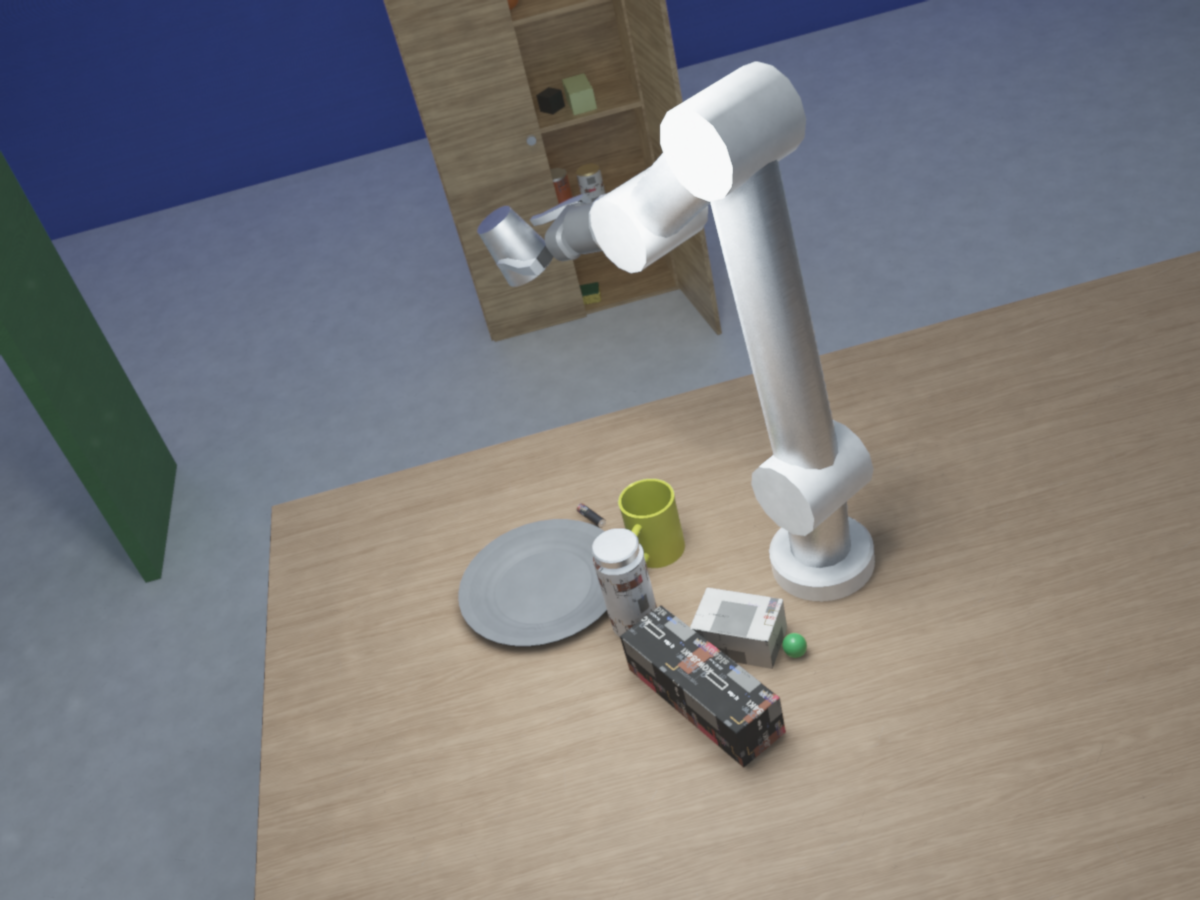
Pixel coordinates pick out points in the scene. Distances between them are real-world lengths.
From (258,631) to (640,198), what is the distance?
185.9 centimetres

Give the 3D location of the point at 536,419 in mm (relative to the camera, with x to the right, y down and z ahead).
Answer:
(-170, -82, 3325)

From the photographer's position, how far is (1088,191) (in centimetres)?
361.3

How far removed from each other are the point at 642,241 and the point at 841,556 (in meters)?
0.46

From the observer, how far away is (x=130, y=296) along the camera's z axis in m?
4.31

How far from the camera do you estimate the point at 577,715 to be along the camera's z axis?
148.5 centimetres

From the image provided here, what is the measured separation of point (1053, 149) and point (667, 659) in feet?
9.72

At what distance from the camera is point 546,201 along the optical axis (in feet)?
11.12

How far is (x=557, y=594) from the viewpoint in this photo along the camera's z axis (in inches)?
64.46

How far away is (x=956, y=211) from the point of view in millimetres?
3673

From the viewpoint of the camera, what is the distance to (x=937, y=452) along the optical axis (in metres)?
1.70

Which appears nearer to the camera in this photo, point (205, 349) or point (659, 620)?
point (659, 620)

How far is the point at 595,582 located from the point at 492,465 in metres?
0.32

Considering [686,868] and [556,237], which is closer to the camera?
[686,868]

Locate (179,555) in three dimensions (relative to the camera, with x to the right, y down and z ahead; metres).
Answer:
(-1.080, 0.271, 3.196)

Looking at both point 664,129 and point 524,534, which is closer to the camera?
point 664,129

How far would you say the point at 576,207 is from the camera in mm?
1604
